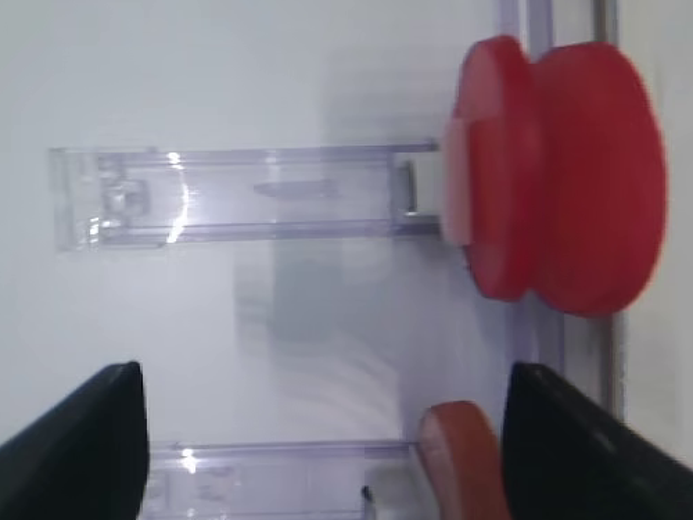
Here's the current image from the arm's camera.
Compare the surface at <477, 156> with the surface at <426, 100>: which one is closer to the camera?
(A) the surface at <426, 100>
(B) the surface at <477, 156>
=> B
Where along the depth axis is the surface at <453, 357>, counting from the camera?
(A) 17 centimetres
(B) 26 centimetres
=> B
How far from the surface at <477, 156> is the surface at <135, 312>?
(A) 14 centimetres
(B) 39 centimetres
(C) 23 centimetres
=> A
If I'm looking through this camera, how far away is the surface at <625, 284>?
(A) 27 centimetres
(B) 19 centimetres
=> B
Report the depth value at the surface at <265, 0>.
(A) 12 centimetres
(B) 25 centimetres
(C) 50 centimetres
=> B
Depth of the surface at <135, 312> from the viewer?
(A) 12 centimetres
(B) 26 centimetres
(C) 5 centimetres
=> B
